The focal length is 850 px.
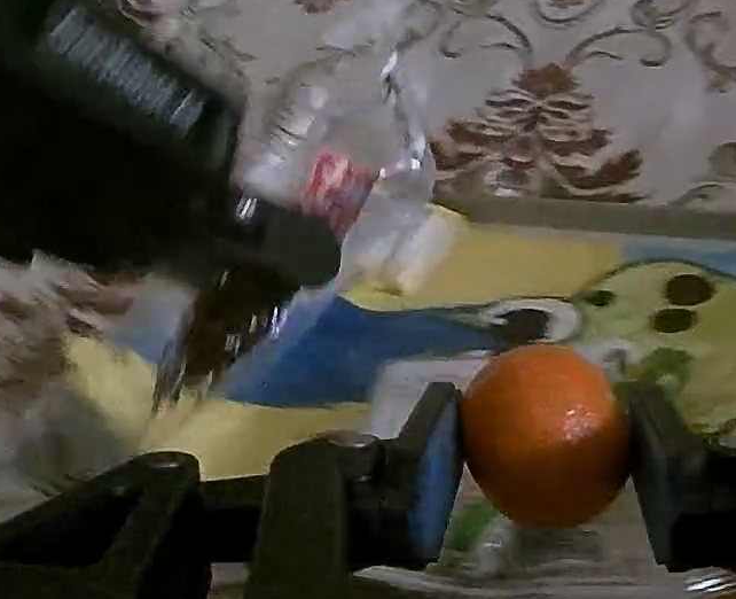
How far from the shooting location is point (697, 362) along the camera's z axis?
0.324m

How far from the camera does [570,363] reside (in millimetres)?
135

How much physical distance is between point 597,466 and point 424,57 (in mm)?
509

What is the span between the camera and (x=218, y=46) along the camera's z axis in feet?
2.170

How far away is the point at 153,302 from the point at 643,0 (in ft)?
1.327

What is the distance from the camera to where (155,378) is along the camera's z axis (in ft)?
1.128

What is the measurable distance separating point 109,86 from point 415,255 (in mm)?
340

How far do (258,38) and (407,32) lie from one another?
12.3 centimetres

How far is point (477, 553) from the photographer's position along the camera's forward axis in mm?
199

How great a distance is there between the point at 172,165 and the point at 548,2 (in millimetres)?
528

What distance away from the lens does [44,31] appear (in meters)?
0.113

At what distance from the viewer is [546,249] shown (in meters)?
0.432

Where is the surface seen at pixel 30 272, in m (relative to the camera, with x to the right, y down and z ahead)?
(-0.200, -0.011, 0.477)

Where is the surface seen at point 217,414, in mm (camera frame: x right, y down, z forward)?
(-63, 48, 352)

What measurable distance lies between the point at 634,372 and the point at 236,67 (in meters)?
0.420

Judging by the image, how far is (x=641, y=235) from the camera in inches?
16.25

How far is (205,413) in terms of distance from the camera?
0.349 m

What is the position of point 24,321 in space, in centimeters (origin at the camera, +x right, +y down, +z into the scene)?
(-17.3, 1.5, 40.5)
